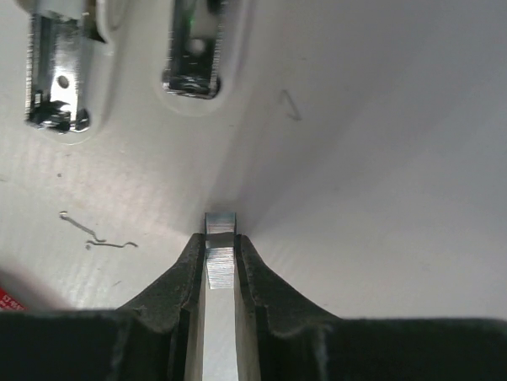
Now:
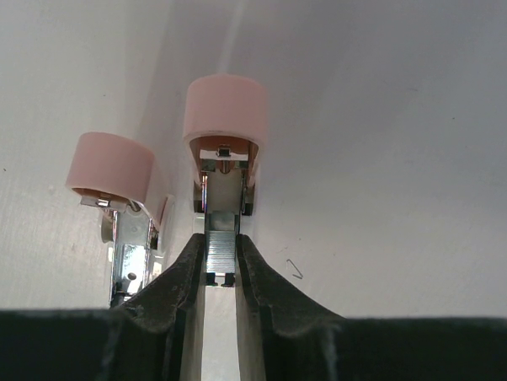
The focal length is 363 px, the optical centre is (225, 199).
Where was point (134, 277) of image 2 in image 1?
[66, 84]
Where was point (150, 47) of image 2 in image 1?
out of view
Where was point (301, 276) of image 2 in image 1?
[298, 117]
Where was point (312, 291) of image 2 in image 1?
[309, 141]
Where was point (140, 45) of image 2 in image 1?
out of view
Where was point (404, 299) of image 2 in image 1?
[424, 166]
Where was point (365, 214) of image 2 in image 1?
[399, 30]
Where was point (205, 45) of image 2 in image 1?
out of view
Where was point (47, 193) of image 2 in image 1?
out of view
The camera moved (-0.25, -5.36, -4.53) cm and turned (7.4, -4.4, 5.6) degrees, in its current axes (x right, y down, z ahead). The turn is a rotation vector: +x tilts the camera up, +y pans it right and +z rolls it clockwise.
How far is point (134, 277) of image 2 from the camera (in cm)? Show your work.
In image 1: (66, 84)
Lens distortion: small
With the camera's turn undone = (66, 84) rotated by (-7.4, 4.4, -5.6) degrees = (95, 150)
Parallax in y = 150 - 277 = -127 px
Pixels from centre = 150 - 199 = -49 px
Depth = (focal length × move down - pixels from centre × move ahead) / parallax = (363 × (-5.36) - (-49) × (-4.53)) / (-127) = (-1945.68 - 221.97) / (-127) = -2167.65 / (-127) = 17.1 cm
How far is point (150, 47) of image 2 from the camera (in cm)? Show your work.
In image 1: out of view, so can't triangulate
Depth by eye ≈ 14.7 cm
